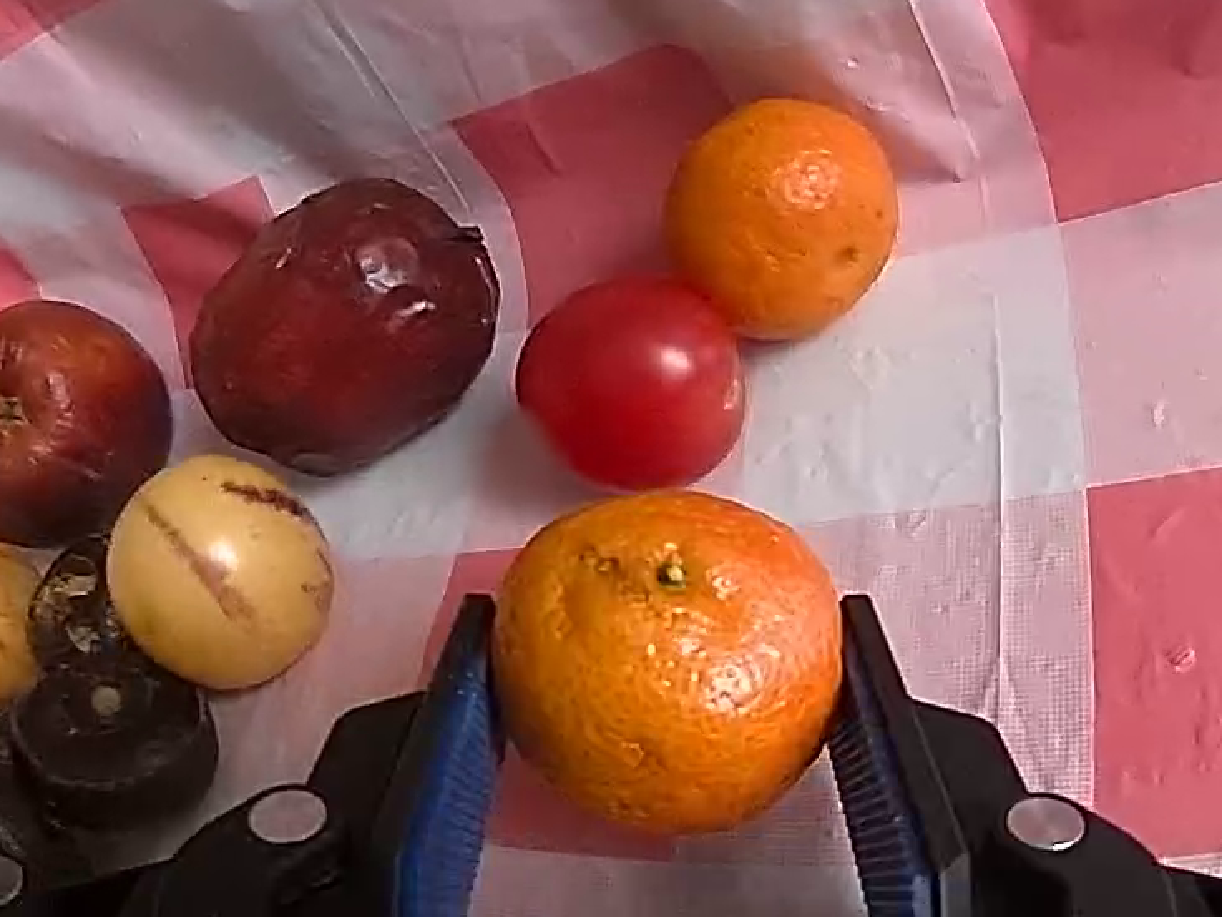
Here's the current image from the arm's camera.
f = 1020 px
Pulled directly away from the camera, would the large mandarin at (668,660) lead the way ahead of the red tomato at (631,376)?
A: no B: yes
A
If the large mandarin at (668,660) is ranked as less distant from the camera than the red tomato at (631,376), is that ranking correct or wrong?
A: wrong B: correct
B
